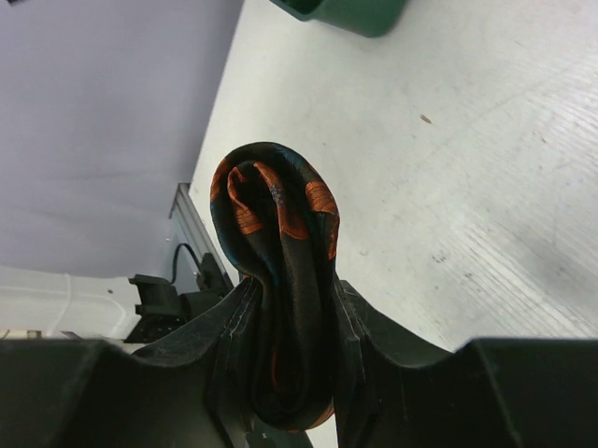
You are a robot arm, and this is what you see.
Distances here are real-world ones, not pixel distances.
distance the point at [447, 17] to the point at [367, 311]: 276 millimeters
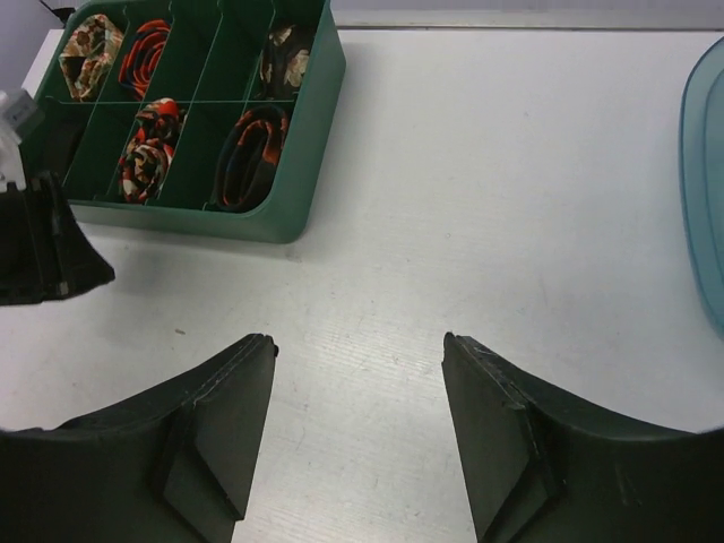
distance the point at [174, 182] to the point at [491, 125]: 284 millimeters
